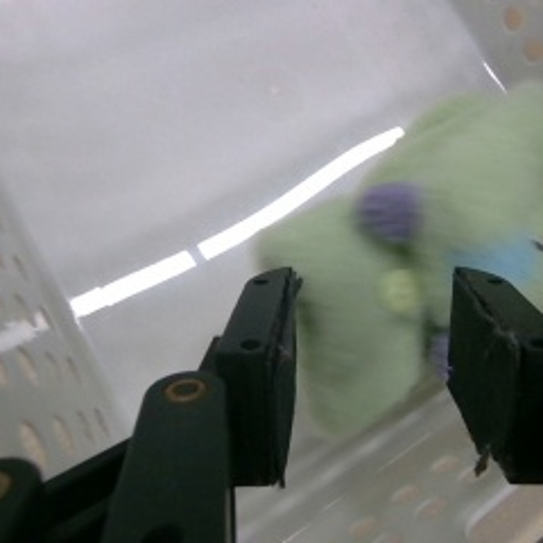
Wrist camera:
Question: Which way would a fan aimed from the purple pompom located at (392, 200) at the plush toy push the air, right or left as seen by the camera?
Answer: Right.

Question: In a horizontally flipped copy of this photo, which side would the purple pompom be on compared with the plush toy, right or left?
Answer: Right.

